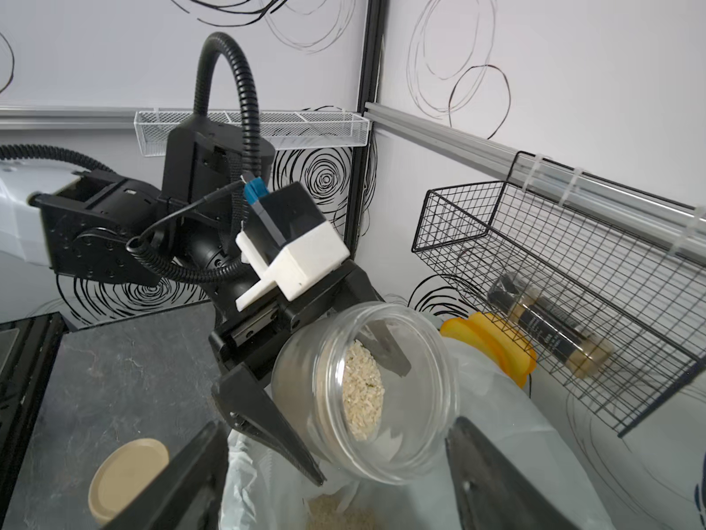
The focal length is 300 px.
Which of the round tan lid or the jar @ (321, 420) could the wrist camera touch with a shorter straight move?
The jar
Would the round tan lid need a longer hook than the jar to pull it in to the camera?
Yes
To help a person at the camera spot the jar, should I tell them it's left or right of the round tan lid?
Right
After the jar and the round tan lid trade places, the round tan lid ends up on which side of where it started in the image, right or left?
Right
